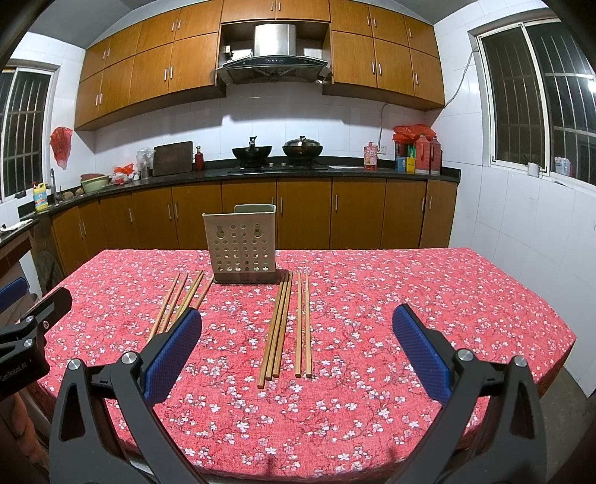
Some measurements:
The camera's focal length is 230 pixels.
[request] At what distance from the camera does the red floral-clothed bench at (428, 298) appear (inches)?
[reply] Close to 15 inches.
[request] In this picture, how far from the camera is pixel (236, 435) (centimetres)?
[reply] I'd estimate 16 centimetres.
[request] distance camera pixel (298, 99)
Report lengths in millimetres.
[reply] Roughly 1823 millimetres from the viewpoint.
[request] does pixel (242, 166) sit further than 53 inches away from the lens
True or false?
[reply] true
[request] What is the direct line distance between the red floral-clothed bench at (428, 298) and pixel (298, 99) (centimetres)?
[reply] They're about 203 centimetres apart.
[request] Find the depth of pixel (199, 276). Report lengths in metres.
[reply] The depth is 0.46 metres.
